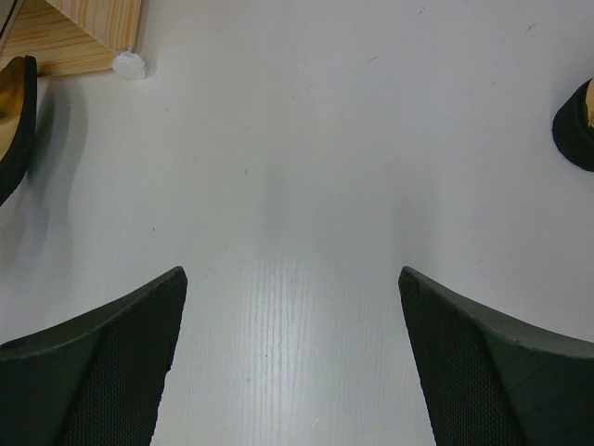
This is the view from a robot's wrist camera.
**Determine the additional camera distance of pixel x=57, y=202 over pixel x=564, y=59. In millimeters, please.**
about 138 millimetres

**Determine the additional camera distance of pixel x=239, y=224 over pixel x=484, y=143. In millimeters, please.**
about 54 millimetres

**Determine the additional camera distance of pixel x=366, y=44 over pixel x=538, y=95. In millimeters, please.**
about 53 millimetres

**Depth to pixel x=269, y=312, please. In millimeters, please.**
about 334 millimetres

**need distance pixel x=564, y=59 to pixel x=538, y=95
In millimeters, please.**
about 35 millimetres

**Please give distance of pixel x=484, y=143 from pixel x=366, y=44. In millimeters, please.**
about 148 millimetres

